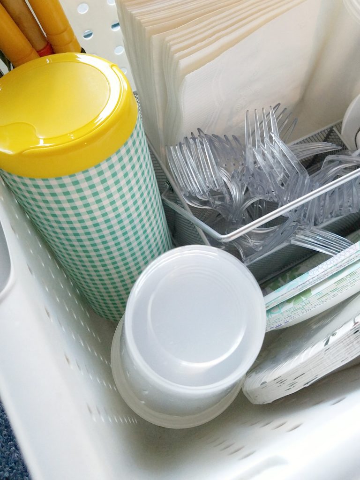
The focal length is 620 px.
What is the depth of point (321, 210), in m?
0.44
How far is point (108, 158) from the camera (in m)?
0.34
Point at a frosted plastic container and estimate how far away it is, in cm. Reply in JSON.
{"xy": [187, 336], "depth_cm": 36.9}
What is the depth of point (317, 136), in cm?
49.1
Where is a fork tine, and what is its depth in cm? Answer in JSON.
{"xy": [248, 143], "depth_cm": 43.2}
